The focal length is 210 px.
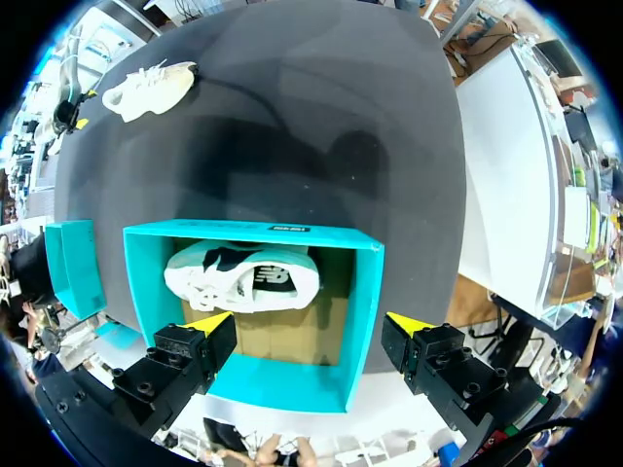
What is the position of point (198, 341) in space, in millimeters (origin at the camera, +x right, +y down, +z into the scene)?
(-48, 44, 70)

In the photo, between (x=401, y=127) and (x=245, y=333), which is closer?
(x=401, y=127)

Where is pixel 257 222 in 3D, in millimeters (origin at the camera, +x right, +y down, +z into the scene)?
(-92, -28, 351)

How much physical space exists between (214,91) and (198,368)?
0.467 meters

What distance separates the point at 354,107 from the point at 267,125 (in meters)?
0.164

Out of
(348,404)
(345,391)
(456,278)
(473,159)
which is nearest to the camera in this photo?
(348,404)

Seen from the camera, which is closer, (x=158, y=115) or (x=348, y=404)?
(x=348, y=404)

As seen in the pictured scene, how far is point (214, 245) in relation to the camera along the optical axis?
308mm

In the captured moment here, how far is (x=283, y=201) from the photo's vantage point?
34.7 centimetres

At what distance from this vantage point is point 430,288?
363mm

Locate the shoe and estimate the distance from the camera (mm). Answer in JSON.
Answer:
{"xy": [244, 277], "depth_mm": 264}

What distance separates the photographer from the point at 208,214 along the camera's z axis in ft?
1.164

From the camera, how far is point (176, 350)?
0.063 meters

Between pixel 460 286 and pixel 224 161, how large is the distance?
1.463m

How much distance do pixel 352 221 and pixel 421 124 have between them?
0.243m

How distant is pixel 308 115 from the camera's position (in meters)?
0.323

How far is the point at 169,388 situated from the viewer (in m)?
0.041

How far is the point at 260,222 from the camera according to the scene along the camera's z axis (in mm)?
352
